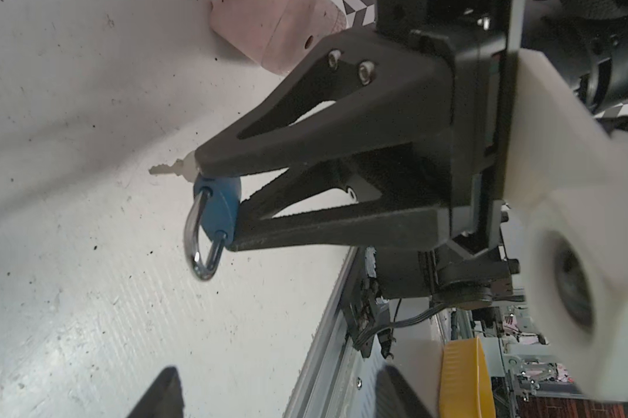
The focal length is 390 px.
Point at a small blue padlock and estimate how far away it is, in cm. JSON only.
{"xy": [212, 214], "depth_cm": 12.9}
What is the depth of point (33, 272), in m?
0.14
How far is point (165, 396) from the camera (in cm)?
8.5
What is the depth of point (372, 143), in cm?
12.0
